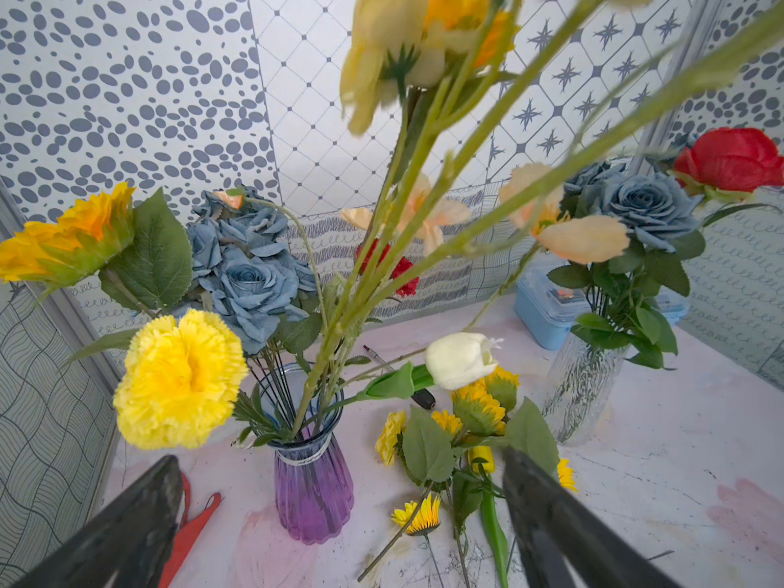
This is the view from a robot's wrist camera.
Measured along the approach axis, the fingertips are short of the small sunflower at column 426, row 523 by 17.7 cm.
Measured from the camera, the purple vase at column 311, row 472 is 36.2 cm away.
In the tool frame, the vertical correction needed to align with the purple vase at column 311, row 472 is 24.6 cm down.
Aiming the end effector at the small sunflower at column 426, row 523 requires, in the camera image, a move down.
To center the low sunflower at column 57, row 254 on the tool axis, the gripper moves 17.1 cm to the left and 1.5 cm up.
